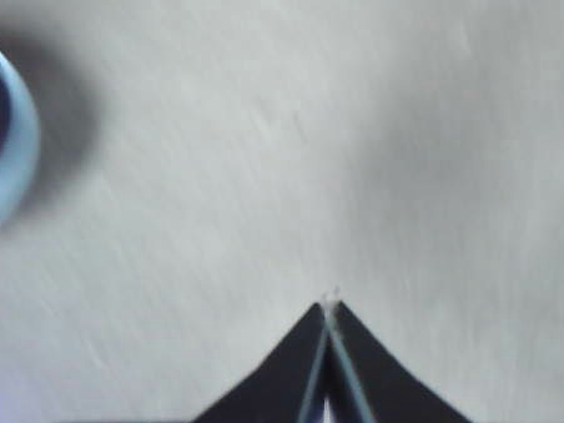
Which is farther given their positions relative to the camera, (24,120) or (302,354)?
(24,120)

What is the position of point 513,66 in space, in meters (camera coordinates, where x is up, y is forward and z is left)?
(0.097, 0.366, -0.155)

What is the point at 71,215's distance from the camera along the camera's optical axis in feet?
1.024

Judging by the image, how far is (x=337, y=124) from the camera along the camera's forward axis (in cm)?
34.2

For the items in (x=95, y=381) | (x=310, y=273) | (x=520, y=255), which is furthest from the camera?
(x=520, y=255)

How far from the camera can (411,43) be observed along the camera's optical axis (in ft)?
1.172

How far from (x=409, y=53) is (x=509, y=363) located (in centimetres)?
20.5

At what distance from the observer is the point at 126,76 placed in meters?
0.327

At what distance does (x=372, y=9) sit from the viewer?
356mm

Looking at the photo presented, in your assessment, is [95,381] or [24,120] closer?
[24,120]

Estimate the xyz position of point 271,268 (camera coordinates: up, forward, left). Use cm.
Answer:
(-3.3, 32.4, 0.6)

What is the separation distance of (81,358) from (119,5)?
196 millimetres

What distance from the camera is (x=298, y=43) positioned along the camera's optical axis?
13.61 inches

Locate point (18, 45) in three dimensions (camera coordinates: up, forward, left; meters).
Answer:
(0.090, 0.320, 0.142)

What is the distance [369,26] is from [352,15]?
0.013 meters

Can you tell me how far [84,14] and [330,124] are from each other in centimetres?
15.2

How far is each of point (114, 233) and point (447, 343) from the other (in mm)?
202

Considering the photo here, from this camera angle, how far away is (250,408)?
0.084 meters

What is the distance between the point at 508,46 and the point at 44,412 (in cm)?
35.1

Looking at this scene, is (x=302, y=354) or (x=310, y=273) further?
(x=310, y=273)

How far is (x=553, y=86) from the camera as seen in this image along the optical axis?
14.52 inches

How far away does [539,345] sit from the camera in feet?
1.121

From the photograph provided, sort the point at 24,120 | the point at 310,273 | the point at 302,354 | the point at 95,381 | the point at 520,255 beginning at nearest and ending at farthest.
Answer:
the point at 302,354, the point at 24,120, the point at 95,381, the point at 310,273, the point at 520,255
